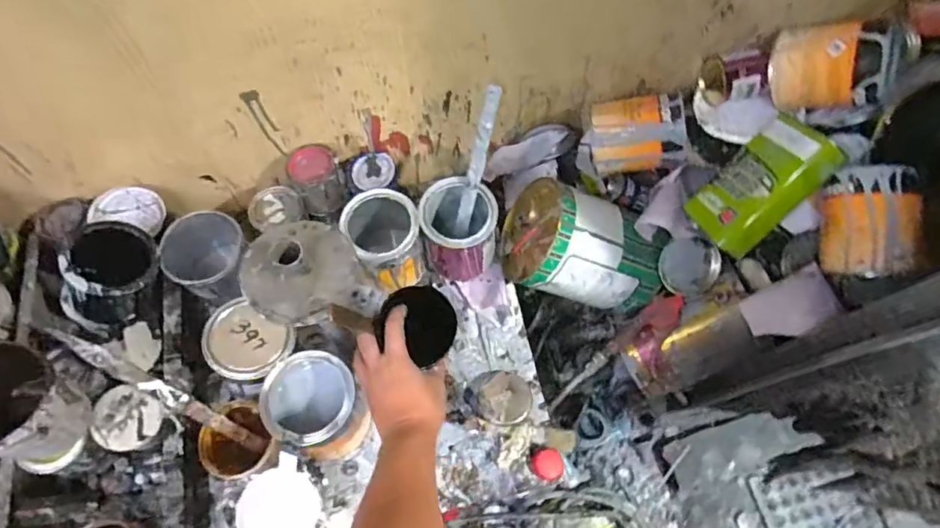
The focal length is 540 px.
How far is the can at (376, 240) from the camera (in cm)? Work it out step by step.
Endpoints: (360, 192), (419, 283)
Real size ≈ 15.8 cm
Size in the image = √((419 - 360)² + (283 - 192)²) = 108 px
Distance from the camera = focal length × real size / size in the image = 540 × 15.8 / 108 = 79.0 cm
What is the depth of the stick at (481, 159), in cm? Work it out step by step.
Endpoints: (495, 84), (461, 235)
Real size ≈ 20.7 cm
Size in the image = √((495 - 461)² + (235 - 84)²) = 155 px
Distance from the camera = focal length × real size / size in the image = 540 × 20.7 / 155 = 72.1 cm
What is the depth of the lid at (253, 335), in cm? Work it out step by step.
Endpoints: (217, 309), (288, 355)
Real size ≈ 10.2 cm
Size in the image = √((288 - 217)² + (355 - 309)²) = 85 px
Distance from the camera = focal length × real size / size in the image = 540 × 10.2 / 85 = 64.8 cm
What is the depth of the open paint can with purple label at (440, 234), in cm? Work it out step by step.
Endpoints: (458, 176), (458, 281)
Real size ≈ 15.4 cm
Size in the image = 281 - 176 = 105 px
Distance from the camera = focal length × real size / size in the image = 540 × 15.4 / 105 = 79.2 cm
